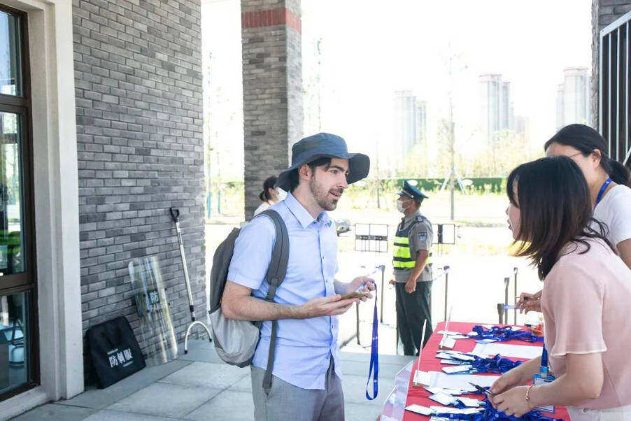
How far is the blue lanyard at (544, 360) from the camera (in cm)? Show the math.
Edges: (543, 342), (543, 374)
Physical span: about 11.7 cm
Apparent span = 374 - 342 = 32 px
Focal length: about 570 px
Distance from the camera = focal length * physical span / apparent span = 570 * 11.7 / 32 = 208.4 cm
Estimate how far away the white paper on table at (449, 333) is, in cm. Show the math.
Edges: (436, 332), (462, 334)
Physical span: about 16.9 cm
Apparent span = sqrt((462 - 436)^2 + (334 - 332)^2) = 26 px
Distance from the camera = focal length * physical span / apparent span = 570 * 16.9 / 26 = 370.5 cm
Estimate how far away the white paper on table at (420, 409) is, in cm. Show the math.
Edges: (406, 406), (433, 413)
Physical span: about 11.9 cm
Apparent span = sqrt((433 - 406)^2 + (413 - 406)^2) = 28 px
Distance from the camera = focal length * physical span / apparent span = 570 * 11.9 / 28 = 242.2 cm
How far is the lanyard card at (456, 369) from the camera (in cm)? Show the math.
Edges: (441, 368), (472, 367)
Physical span: about 15.9 cm
Apparent span = sqrt((472 - 441)^2 + (368 - 367)^2) = 31 px
Distance from the camera = focal length * physical span / apparent span = 570 * 15.9 / 31 = 292.4 cm
